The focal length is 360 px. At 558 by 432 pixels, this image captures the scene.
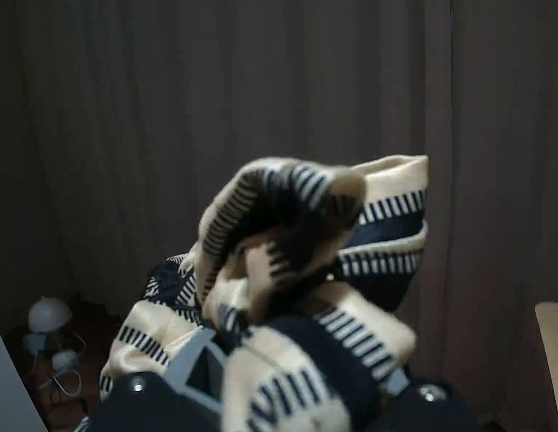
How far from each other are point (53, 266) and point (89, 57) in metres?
1.138

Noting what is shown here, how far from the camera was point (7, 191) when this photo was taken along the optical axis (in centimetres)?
157.3

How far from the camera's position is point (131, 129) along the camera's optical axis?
50.88 inches

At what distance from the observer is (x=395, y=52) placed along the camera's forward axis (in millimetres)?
801

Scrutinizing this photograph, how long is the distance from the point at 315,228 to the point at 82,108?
1613 mm

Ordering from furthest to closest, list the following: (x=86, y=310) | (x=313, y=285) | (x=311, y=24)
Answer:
(x=86, y=310)
(x=311, y=24)
(x=313, y=285)

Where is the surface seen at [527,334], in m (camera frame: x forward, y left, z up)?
(0.851, -0.653, -0.312)

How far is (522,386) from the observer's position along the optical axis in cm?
88.4

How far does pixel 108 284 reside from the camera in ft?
5.653

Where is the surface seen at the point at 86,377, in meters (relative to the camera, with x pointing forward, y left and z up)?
(1.348, 0.779, -0.650)

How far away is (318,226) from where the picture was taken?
0.247 ft

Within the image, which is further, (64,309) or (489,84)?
(64,309)

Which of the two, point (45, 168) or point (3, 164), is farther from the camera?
point (45, 168)

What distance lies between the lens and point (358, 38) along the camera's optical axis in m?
0.849

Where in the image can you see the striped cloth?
(310, 242)

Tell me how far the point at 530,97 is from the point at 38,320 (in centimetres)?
173.3

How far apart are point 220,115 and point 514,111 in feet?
2.569

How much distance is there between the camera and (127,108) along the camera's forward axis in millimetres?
1271
